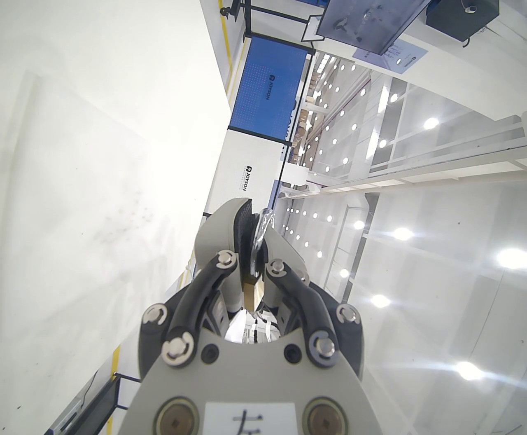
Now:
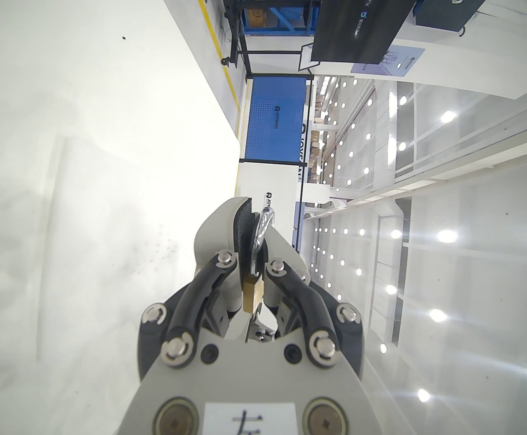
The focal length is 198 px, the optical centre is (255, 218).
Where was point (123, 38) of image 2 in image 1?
out of view
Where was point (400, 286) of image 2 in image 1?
[353, 271]
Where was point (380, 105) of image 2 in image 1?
[371, 97]
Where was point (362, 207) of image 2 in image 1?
[334, 195]
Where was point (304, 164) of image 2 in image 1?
[289, 143]
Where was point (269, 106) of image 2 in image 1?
[264, 74]
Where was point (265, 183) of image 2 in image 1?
[247, 156]
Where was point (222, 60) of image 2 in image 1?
[221, 9]
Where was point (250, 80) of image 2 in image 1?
[248, 39]
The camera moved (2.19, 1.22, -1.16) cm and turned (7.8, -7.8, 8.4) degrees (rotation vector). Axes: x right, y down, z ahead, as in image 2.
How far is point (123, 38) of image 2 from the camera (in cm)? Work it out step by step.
Match in image 1: out of view, so can't triangulate
Depth by eye ≈ 18.8 cm
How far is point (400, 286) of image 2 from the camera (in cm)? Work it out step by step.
Match in image 1: (353, 271)
Lens distortion: small
Corrected for the turn = (353, 271) rotated by (-7.8, 7.8, -8.4) degrees = (405, 288)
Disparity in x = 405 − 400 = 5 px, too small to triangulate
Depth by eye ≈ 398.6 cm
